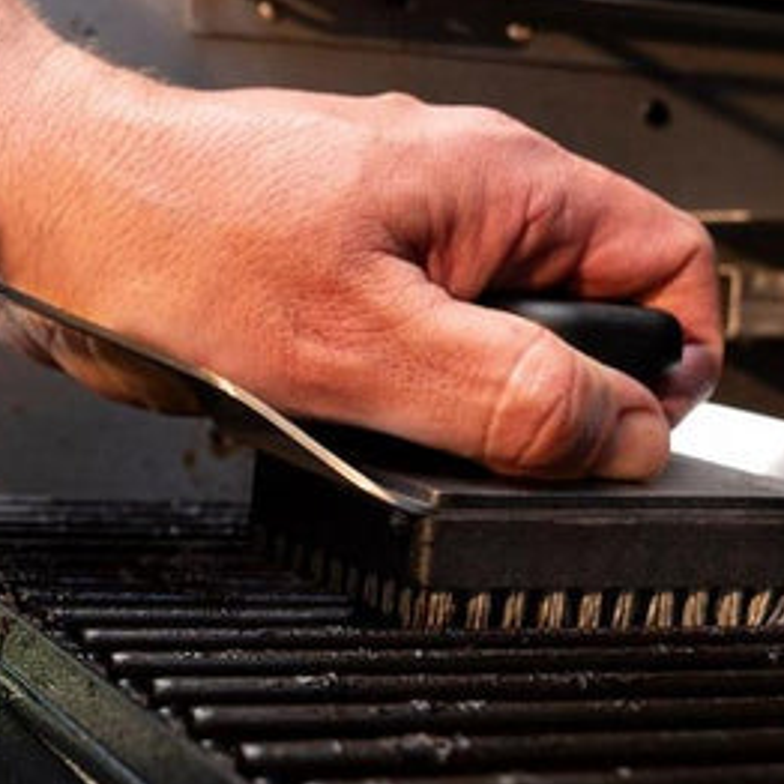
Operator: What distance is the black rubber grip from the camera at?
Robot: Approx. 51.8 centimetres.
